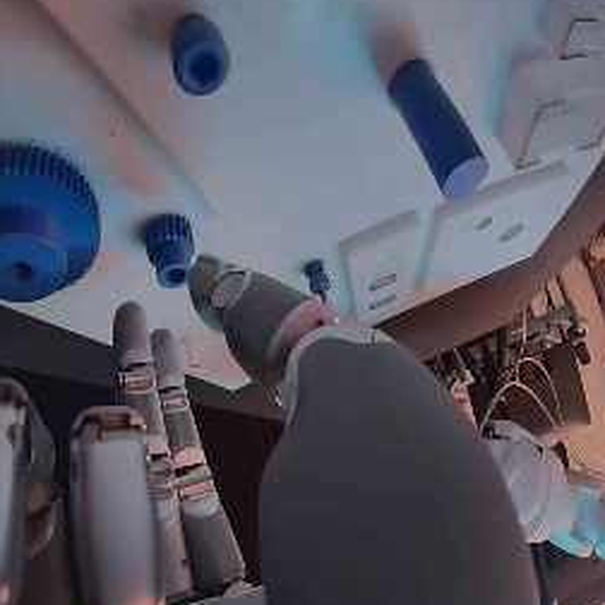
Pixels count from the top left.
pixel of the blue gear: (20, 222)
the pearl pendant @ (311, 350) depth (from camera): Not in the image.
